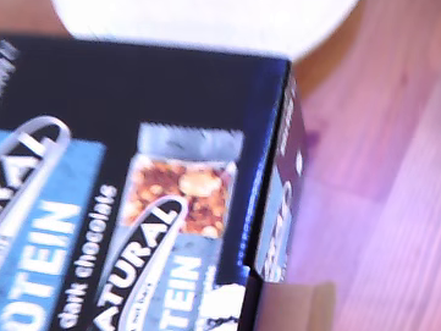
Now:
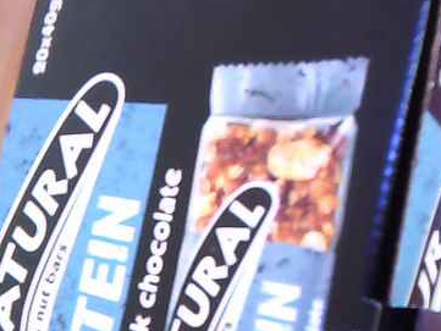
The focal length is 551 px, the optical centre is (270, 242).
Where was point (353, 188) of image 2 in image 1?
[234, 202]
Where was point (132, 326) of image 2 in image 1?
[68, 291]
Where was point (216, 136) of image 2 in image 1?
[142, 166]
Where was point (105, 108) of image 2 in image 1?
[47, 140]
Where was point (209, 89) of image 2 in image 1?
[137, 137]
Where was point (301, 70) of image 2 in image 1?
[202, 133]
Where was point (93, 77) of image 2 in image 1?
[36, 117]
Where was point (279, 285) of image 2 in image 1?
[186, 258]
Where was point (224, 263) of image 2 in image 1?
[146, 246]
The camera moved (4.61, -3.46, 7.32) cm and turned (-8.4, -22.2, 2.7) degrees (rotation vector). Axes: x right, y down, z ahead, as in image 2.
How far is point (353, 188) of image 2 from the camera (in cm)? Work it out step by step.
Same point in image 1: (234, 202)
Lens distortion: small
With the camera's turn undone = (234, 202) rotated by (8.4, 22.2, -2.7) degrees = (452, 111)
Parallax in x = 452 - 353 = 99 px
Pixels from centre = 452 - 270 = 182 px
Depth = (focal length × move right - pixels from centre × move ahead) / parallax = (551 × 4.61 - 182 × 7.32) / 99 = (2540.11 - 1332.24) / 99 = 1207.87 / 99 = 12.2 cm
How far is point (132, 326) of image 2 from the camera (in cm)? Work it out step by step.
Same point in image 1: (68, 291)
Lens distortion: small
With the camera's turn undone = (68, 291) rotated by (8.4, 22.2, -2.7) degrees = (291, 213)
Parallax in x = 291 - 132 = 159 px
Pixels from centre = 291 - 270 = 21 px
Depth = (focal length × move right - pixels from centre × move ahead) / parallax = (551 × 4.61 - 21 × 7.32) / 159 = (2540.11 - 153.72) / 159 = 2386.39 / 159 = 15.0 cm
